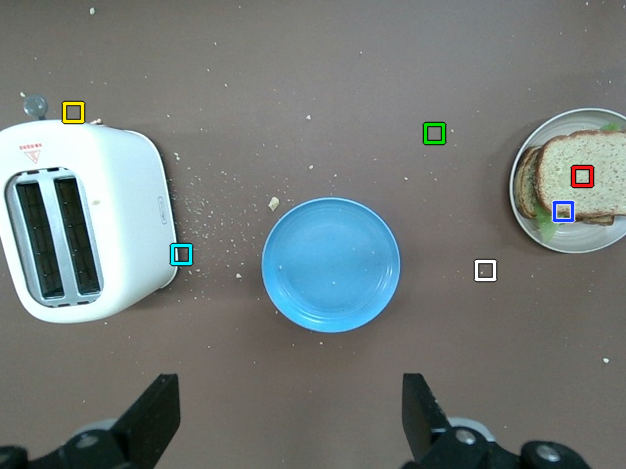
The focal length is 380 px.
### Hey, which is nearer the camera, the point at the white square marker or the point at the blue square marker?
The point at the blue square marker.

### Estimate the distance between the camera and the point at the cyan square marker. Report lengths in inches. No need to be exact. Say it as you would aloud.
Twenty-two inches.

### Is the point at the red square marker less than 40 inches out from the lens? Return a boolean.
True

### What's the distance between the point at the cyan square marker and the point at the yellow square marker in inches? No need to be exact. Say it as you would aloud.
Ten inches.

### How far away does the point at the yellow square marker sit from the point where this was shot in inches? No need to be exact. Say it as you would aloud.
Twenty-one inches.

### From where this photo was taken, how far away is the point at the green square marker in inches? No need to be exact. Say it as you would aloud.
Twenty-one inches.

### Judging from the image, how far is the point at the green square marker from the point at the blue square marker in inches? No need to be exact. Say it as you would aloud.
Eight inches.

